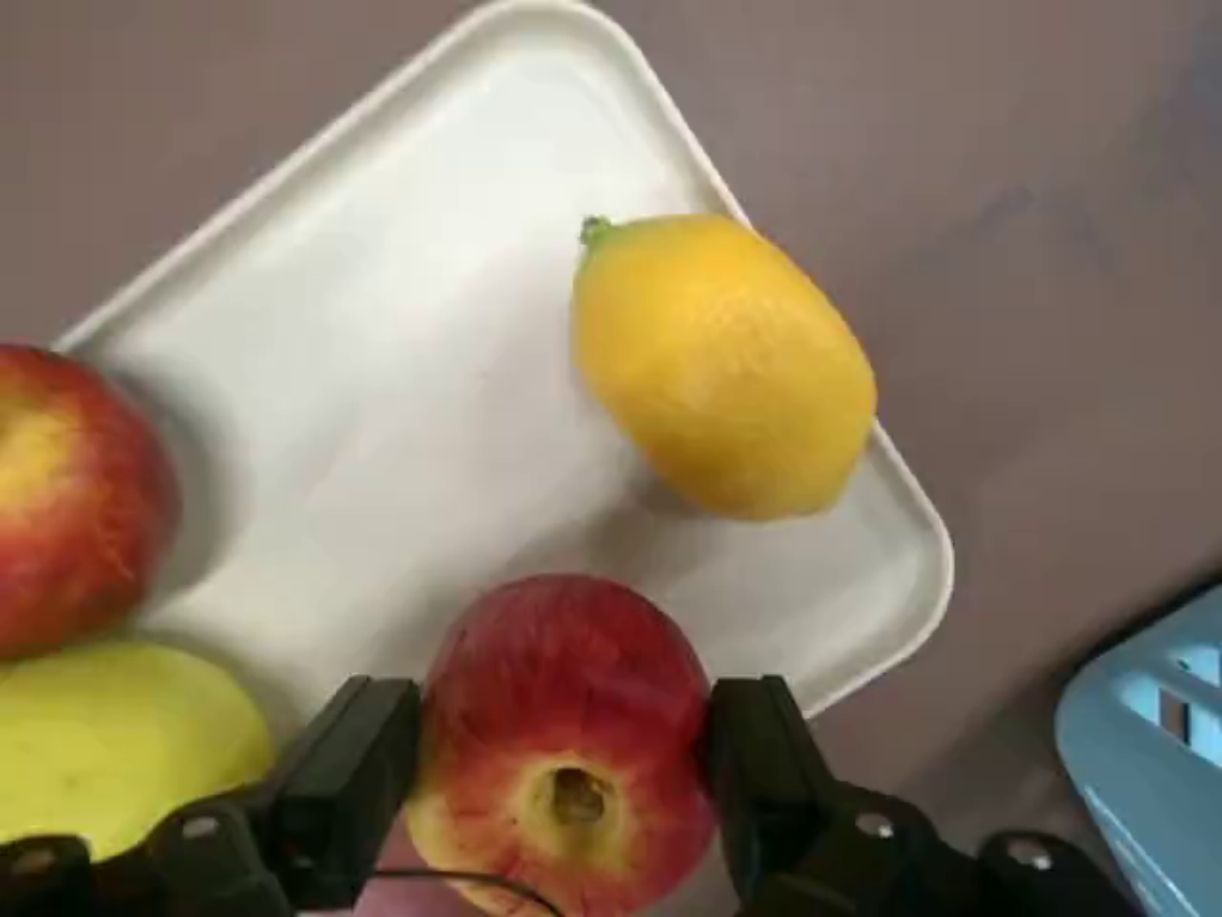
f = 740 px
Any idea how wide the yellow oval lemon located at (715, 352) is?
5.5 cm
Please determine how far apart the white tray located at (346, 354) and the red apple located at (86, 478) are.
7.4 cm
Depth reading at the yellow oval lemon located at (715, 352)?
16.1 cm
Estimate the distance from the camera to the white tray located at (346, 354).
21.7 cm
What is the true length of the yellow oval lemon located at (715, 352), not its size in pixels?
8.7 cm
The red apple located at (86, 478) is how far from the camera?
16.8 cm
